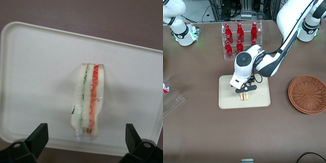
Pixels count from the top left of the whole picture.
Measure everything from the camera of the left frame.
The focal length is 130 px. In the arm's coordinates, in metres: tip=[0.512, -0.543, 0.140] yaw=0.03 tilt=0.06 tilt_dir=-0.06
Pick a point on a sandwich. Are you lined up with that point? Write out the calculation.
Sandwich: at (88, 101)
Spot straight below the gripper: (88, 108)
Gap right in the image ≈ 0.000 m
Gap up in the image ≈ 0.009 m
Image right, in the arm's axes = (cos(yaw), sin(yaw)) = (cos(0.03), sin(0.03)) = (1.000, 0.030)
Image up, in the arm's axes = (-sin(yaw), cos(yaw)) = (-0.030, 1.000)
Move = gap right × image right + gap up × image up = 0.000 × (1.000, 0.030) + 0.009 × (-0.030, 1.000) = (0.000, 0.009) m
Goal = tip + move = (0.512, -0.543) + (0.000, 0.009) = (0.512, -0.534) m
Distance to move = √(0.000² + 0.009²) = 0.009 m
Lined up (within 0.02 m)? 0.009 < 0.02, so yes
